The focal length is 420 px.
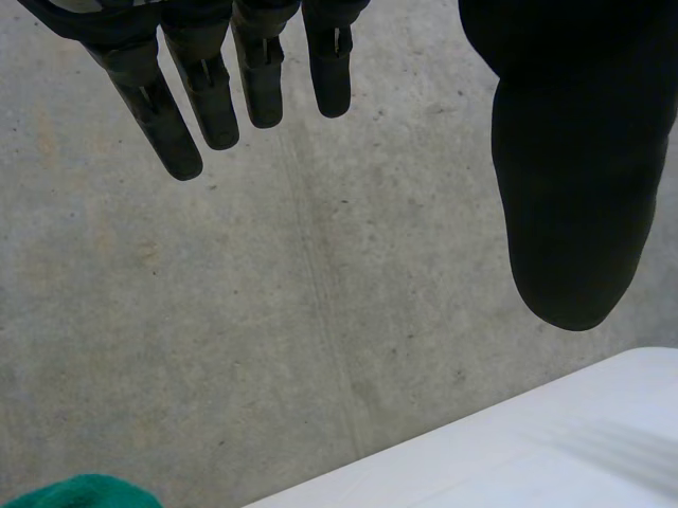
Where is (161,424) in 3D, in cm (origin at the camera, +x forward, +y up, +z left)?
(60.4, -24.5, 26.1)

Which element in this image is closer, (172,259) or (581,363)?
(172,259)

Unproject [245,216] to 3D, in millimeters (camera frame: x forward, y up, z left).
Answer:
(669, 66, 152)

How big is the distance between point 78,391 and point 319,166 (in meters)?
0.496

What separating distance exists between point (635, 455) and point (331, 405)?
1.355ft

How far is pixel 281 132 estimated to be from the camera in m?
0.700

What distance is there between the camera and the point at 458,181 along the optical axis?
2.601 ft

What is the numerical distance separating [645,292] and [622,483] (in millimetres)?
604

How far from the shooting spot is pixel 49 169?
59.3 centimetres

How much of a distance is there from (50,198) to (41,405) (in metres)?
0.289

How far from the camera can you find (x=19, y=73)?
1.951ft

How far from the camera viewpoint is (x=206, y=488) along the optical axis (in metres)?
0.612

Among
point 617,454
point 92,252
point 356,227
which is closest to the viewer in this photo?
point 617,454

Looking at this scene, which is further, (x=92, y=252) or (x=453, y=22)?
(x=453, y=22)

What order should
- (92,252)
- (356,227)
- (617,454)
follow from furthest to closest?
1. (356,227)
2. (92,252)
3. (617,454)

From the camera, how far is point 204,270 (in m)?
0.643

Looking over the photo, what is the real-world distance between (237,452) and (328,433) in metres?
0.145

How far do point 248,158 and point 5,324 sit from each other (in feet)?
1.359

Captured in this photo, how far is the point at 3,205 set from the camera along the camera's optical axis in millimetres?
572

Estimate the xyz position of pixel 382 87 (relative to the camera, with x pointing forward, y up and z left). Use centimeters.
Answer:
(76.6, 31.5, -7.9)

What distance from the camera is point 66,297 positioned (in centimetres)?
58.4

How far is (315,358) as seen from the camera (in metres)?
0.679

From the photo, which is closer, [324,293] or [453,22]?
[324,293]
